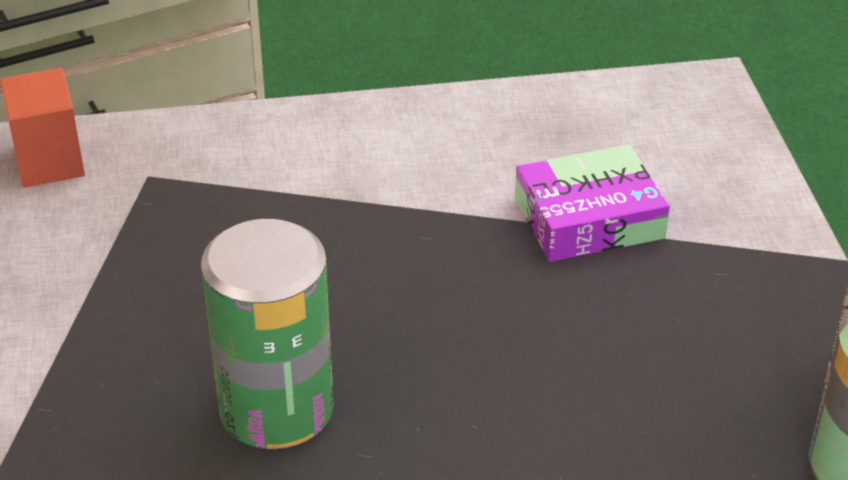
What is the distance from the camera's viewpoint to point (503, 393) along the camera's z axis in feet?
3.04

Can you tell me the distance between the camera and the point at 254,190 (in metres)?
1.07

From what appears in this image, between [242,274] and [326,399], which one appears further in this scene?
[326,399]

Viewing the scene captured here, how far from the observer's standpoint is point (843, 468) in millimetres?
842

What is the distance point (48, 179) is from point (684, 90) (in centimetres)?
46.1

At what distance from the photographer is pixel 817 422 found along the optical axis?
86.3 centimetres

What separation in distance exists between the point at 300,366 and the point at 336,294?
0.14m

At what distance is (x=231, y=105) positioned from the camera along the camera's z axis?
1145mm

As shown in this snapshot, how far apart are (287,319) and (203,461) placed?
0.12m

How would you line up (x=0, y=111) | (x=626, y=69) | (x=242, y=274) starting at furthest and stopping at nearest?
1. (x=0, y=111)
2. (x=626, y=69)
3. (x=242, y=274)

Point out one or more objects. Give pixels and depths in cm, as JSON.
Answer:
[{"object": "box", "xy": [591, 202], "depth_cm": 101.5}]

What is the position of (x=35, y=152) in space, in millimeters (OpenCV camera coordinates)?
(-260, -59, 1056)

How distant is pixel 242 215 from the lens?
3.443 feet

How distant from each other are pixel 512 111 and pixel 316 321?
34.7 cm

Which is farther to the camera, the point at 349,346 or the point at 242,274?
the point at 349,346

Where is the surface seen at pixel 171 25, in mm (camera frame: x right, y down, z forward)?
(-337, -287, 2105)

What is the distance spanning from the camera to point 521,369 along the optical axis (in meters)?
0.94

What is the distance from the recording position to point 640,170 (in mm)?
1040
